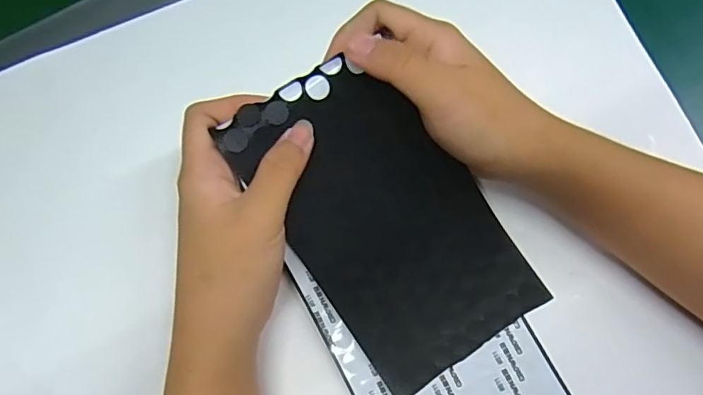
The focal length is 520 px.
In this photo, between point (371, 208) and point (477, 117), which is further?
point (371, 208)

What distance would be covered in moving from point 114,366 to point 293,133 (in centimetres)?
21.4

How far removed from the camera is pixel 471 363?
0.27 meters

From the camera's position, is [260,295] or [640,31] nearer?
[260,295]

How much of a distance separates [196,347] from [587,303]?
20.2cm

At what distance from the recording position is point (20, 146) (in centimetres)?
33.1

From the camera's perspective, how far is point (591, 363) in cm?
26.6

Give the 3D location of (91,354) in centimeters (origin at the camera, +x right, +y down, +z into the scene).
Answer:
(-16.8, 10.2, 33.9)

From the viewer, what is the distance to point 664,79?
0.986 feet

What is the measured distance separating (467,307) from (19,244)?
269 millimetres

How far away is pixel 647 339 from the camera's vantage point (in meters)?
0.27

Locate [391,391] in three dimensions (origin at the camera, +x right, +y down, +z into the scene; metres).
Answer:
(0.021, 0.102, 0.267)

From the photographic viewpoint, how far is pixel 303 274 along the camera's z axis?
27.9 centimetres

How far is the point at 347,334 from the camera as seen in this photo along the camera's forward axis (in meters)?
0.27

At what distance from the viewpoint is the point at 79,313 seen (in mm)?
339

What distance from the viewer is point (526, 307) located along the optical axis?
274 mm

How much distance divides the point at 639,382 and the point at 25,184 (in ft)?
1.22

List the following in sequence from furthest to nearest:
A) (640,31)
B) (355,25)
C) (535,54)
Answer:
(535,54) > (640,31) > (355,25)

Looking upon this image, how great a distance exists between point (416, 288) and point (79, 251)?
0.23 metres

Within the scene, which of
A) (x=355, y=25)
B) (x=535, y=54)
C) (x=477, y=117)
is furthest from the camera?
(x=535, y=54)

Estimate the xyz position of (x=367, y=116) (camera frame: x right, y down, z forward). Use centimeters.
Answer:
(0.8, -4.1, 26.4)

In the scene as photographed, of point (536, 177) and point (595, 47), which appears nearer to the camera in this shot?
point (536, 177)

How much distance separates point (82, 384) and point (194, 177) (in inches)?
7.07
